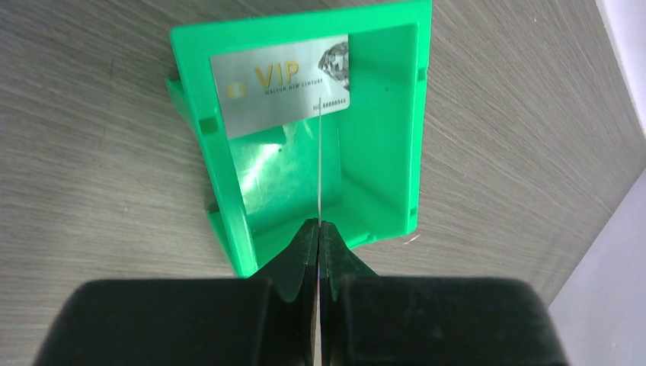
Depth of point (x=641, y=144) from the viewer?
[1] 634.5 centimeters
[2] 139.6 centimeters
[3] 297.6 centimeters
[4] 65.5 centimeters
4
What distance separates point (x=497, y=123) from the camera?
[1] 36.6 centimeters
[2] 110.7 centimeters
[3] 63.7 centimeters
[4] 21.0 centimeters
1
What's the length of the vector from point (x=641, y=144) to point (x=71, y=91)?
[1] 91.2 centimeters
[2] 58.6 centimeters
1
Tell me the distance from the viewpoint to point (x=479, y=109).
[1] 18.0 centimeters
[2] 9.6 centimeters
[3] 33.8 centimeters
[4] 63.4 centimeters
3
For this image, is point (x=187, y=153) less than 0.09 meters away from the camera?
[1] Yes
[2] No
2
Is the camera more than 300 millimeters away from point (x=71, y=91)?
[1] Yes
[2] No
2
